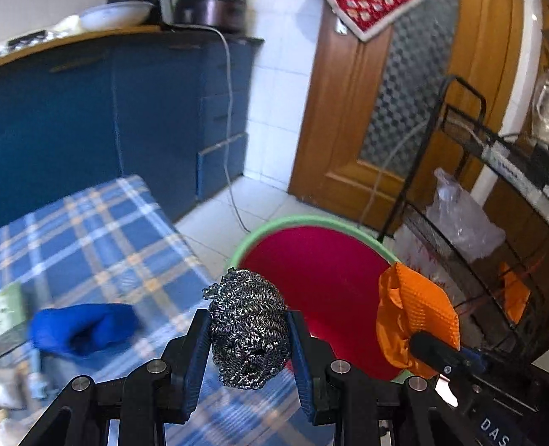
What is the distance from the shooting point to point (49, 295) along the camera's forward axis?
173mm

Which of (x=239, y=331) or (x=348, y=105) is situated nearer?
(x=239, y=331)

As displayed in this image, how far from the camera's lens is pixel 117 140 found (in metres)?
0.618

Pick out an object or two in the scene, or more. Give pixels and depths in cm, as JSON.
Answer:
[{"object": "steel scourer", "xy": [247, 328], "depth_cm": 9.8}, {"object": "crumpled glove", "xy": [85, 332], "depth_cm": 12.6}, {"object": "desk", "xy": [97, 236], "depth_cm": 24.3}]

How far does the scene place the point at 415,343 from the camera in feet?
0.461

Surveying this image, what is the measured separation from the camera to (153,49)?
0.573m

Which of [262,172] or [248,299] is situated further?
[262,172]

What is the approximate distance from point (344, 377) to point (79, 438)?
7.5cm

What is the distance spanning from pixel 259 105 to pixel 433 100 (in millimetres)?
824

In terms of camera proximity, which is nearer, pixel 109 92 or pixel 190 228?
pixel 109 92

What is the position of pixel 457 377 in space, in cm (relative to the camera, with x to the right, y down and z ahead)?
(10.7, 8.2, 10.0)

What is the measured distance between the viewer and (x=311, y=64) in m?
1.011

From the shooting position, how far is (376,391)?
0.063 metres

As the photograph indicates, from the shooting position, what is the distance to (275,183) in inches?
56.79

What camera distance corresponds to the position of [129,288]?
0.202 meters

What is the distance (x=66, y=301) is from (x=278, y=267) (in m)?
0.275

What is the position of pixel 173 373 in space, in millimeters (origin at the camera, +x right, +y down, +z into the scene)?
(-30, 46, 65)

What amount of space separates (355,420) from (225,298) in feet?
0.271
